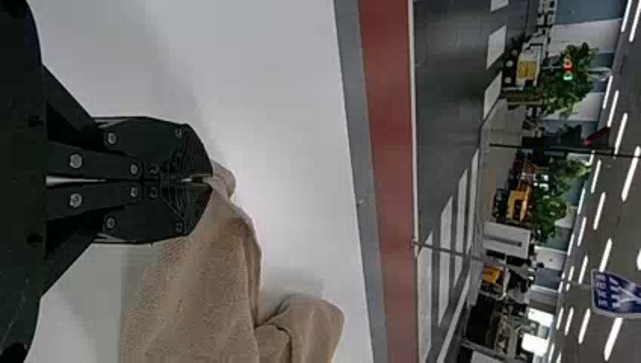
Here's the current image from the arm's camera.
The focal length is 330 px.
Input: Compare the depth of the spot at (115, 265) and the spot at (363, 195); which is closer to the camera?
Output: The spot at (115, 265).
Input: Does the spot at (424, 15) appear deeper in the image than the spot at (256, 183)? (Y/N)
Output: Y.
Input: What's the camera's distance to the spot at (434, 283)? Write numbers in words.
Output: Four hundred seventy-four centimetres.
Input: Tell me the distance from the camera to the spot at (623, 164). Write numbers in words.
Output: Seven hundred sixty centimetres.
Input: I want to know how far the spot at (431, 191) is from the camera. Write numbers in words.
Output: Three hundred ninety-three centimetres.
Input: Calculate the distance from the spot at (424, 15) to the spot at (256, 183). Write numbers in words.
Output: Three hundred fourteen centimetres.
